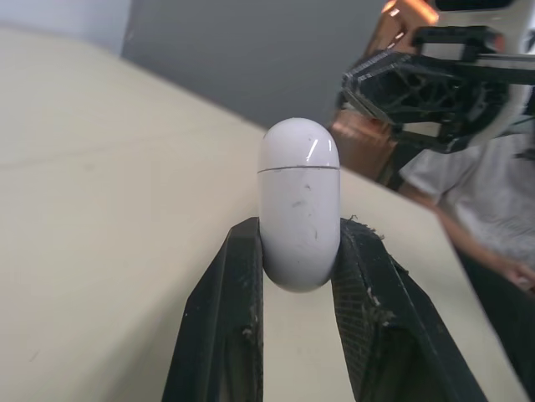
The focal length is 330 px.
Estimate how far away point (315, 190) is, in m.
0.076
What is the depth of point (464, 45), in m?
0.149
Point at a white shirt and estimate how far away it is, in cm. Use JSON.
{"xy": [494, 188], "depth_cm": 93.3}
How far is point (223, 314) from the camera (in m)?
0.061
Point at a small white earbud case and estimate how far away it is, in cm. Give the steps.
Position in the image: (299, 201)
Endpoints: (298, 118), (298, 291)
Apparent size = 291 − 118 = 173 px
True size ≈ 4.2 cm
Depth = focal length × true size ÷ apparent size = 330 × 4.2 ÷ 173 = 8.0 cm
